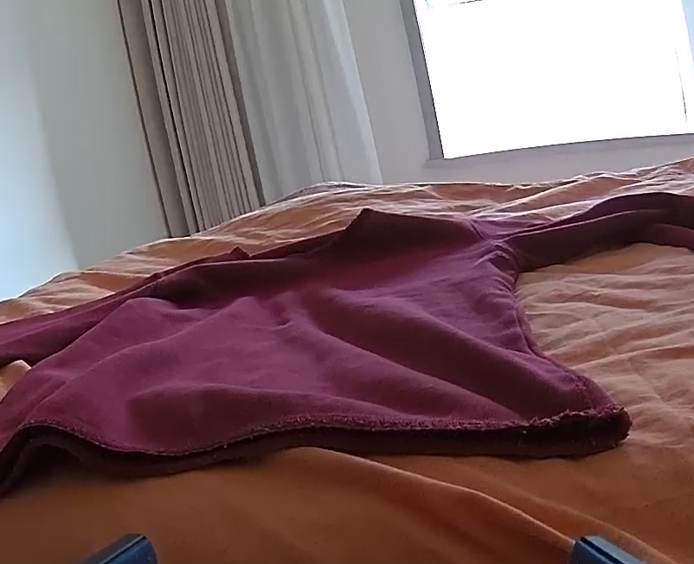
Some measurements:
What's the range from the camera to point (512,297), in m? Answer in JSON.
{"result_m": 0.45}
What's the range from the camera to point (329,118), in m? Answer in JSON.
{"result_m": 2.88}
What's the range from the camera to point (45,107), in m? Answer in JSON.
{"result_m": 2.38}
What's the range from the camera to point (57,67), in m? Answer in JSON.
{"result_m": 2.48}
